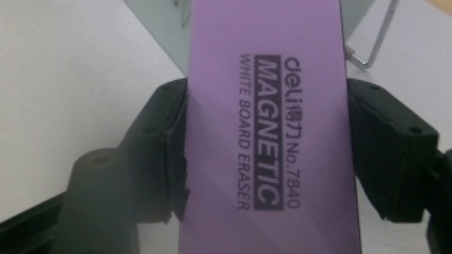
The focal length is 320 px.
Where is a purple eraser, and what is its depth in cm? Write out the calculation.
Position in the image: (271, 185)
Edges: (188, 112), (348, 112)
Size in pixels = 348 - 188 = 160 px
Real size ≈ 4.1 cm
Distance from the camera = focal length × real size / size in pixels = 320 × 4.1 / 160 = 8.2 cm
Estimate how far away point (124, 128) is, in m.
0.215
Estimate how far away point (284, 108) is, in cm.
8.1
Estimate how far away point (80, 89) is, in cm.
23.3
